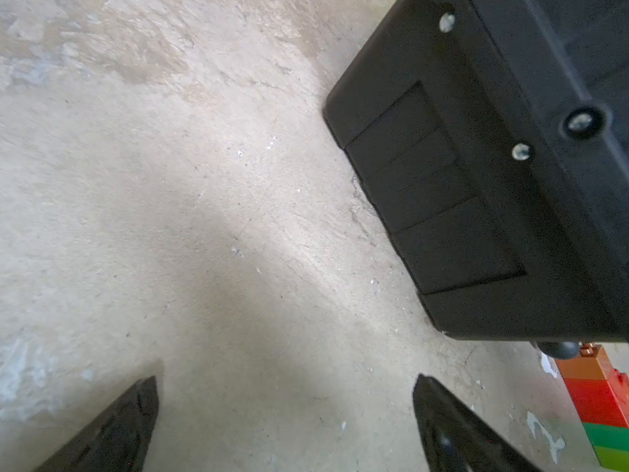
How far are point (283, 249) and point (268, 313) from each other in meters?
0.033

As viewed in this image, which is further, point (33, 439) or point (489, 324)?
point (489, 324)

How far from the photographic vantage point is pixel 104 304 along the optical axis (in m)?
0.095

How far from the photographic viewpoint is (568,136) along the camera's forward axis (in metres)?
0.116

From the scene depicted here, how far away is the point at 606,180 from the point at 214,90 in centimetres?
17.8

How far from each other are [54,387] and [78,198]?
0.062 meters

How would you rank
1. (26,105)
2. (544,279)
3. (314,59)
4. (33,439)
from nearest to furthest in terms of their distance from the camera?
(33,439), (26,105), (544,279), (314,59)

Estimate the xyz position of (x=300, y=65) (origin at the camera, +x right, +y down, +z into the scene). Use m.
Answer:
(-0.011, -0.119, 0.209)

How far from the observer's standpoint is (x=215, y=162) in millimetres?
140

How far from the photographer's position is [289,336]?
0.135 meters

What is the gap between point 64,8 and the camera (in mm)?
117

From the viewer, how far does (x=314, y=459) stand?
4.92 inches

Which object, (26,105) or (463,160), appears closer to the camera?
(26,105)

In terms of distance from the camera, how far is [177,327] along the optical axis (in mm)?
107

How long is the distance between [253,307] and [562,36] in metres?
0.157

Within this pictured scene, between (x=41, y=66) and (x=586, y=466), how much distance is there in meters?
0.465

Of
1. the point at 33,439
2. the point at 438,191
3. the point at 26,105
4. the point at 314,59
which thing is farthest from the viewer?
the point at 314,59

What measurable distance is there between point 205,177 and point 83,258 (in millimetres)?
61

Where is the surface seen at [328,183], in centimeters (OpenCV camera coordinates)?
(0.8, -3.2, 18.6)

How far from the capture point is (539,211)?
13.6 centimetres

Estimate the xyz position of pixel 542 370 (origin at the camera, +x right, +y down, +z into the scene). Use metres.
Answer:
(0.210, 0.116, 0.281)

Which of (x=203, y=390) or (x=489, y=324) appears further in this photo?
(x=489, y=324)

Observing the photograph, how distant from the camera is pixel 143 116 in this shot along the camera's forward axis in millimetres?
124
